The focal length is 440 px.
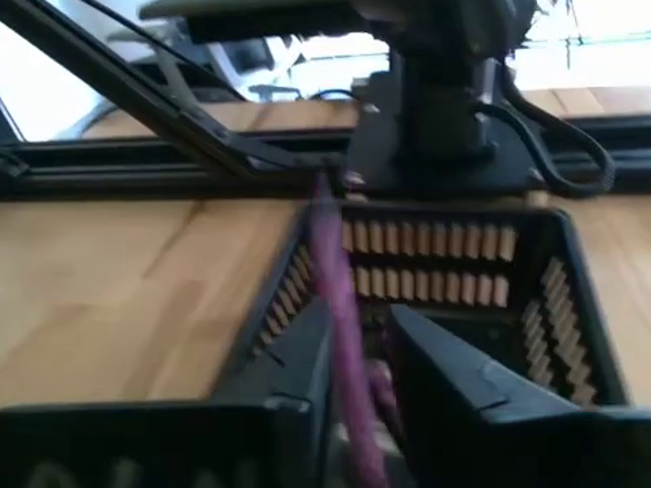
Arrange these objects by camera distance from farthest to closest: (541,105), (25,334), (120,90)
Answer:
1. (541,105)
2. (120,90)
3. (25,334)

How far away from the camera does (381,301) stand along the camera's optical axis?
211 millimetres

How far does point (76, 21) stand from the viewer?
0.279m

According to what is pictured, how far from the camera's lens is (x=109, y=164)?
1.168 feet

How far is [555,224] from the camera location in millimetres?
172

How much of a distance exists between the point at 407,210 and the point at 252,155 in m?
0.150

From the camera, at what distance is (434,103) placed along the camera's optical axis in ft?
0.825

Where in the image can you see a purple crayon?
(335, 305)

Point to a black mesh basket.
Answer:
[525,293]

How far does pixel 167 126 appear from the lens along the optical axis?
0.949ft

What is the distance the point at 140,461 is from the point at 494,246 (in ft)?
0.570

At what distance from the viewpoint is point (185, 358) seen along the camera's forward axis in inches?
8.26

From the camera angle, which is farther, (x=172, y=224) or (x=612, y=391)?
(x=172, y=224)

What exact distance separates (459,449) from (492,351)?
12.9 centimetres

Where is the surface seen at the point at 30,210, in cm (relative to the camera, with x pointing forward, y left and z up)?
(34.7, 23.3, 2.6)

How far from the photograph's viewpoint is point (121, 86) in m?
0.275

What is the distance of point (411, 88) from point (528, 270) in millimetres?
127

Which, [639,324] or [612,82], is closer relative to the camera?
[639,324]

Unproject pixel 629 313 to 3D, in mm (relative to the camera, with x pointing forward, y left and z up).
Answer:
(197, -138, -32)
